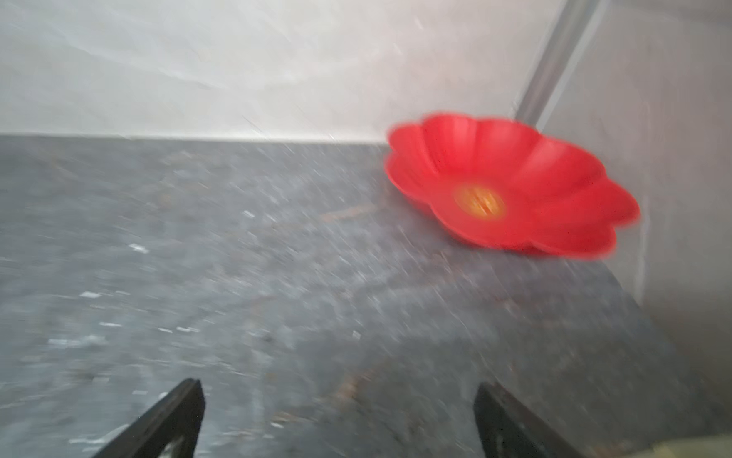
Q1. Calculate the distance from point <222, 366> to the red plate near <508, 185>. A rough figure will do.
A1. ~383mm

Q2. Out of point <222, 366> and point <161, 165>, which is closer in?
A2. Point <222, 366>

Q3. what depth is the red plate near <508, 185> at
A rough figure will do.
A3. ~394mm

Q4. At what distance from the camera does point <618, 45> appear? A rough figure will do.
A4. ~357mm

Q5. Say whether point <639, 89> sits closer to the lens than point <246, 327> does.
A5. Nope

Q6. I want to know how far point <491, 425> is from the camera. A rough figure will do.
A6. ~87mm

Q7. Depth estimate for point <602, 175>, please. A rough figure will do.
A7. ~333mm

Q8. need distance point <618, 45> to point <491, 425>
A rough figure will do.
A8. ~450mm

